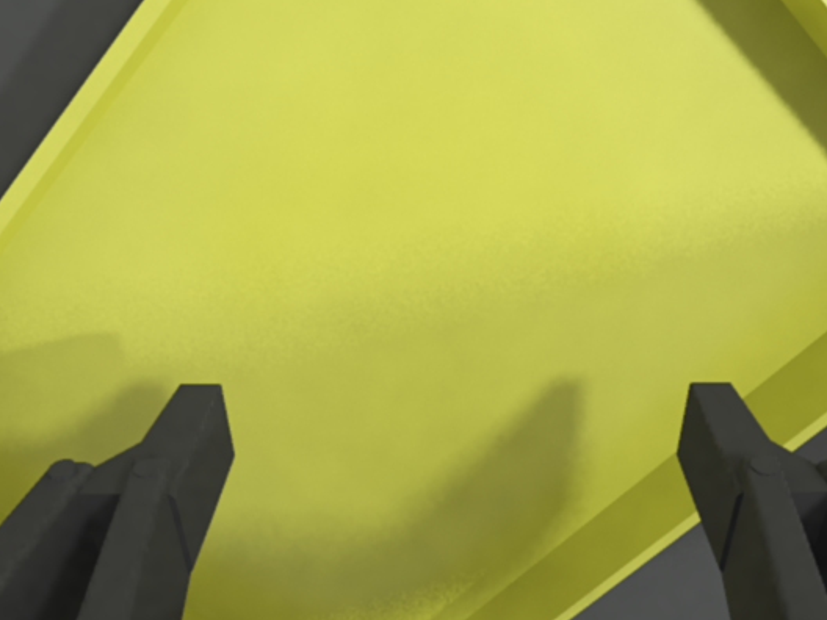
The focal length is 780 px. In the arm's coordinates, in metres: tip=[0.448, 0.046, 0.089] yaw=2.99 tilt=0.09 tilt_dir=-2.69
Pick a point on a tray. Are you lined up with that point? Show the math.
Tray: pixel (431, 273)
Where the gripper would land: (444, 331)
Gap right in the image ≈ -0.004 m
Gap up in the image ≈ 0.017 m
Image right, in the arm's axes = (cos(yaw), sin(yaw)) = (cos(2.99), sin(2.99)) = (-0.989, 0.151)
Image up, in the arm's axes = (-sin(yaw), cos(yaw)) = (-0.151, -0.989)
Move = gap right × image right + gap up × image up = -0.004 × (-0.989, 0.151) + 0.017 × (-0.151, -0.989) = (0.001, -0.017) m
Goal = tip + move = (0.448, 0.046) + (0.001, -0.017) = (0.449, 0.029) m
Length of the move = √(0.001² + (-0.017)²) = 0.017 m
Lined up (within 0.02 m)? 0.017 < 0.02, so yes
